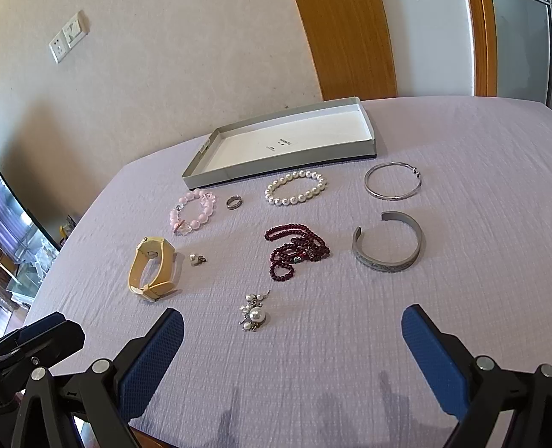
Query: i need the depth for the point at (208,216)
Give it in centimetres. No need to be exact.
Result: 35
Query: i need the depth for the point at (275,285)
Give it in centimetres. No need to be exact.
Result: 24
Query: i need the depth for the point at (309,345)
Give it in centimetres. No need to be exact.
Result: 19
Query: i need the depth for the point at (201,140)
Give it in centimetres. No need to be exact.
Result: 59
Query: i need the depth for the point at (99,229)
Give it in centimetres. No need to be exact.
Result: 46
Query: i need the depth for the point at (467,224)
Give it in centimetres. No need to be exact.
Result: 21
